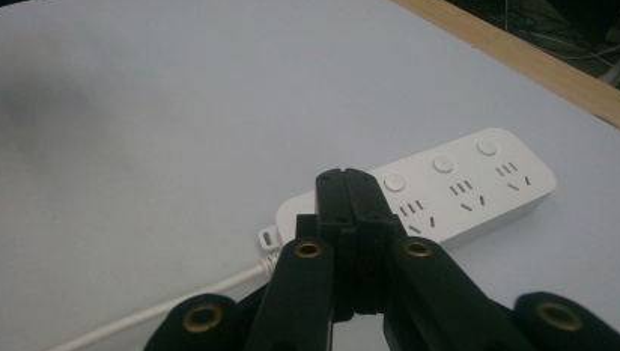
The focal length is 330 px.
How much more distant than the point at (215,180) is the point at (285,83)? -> From the camera, the point at (285,83) is more distant than the point at (215,180) by 6.9 cm.
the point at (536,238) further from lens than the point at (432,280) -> yes
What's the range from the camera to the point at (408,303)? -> The point at (408,303) lies at roughly 6.3 cm from the camera.
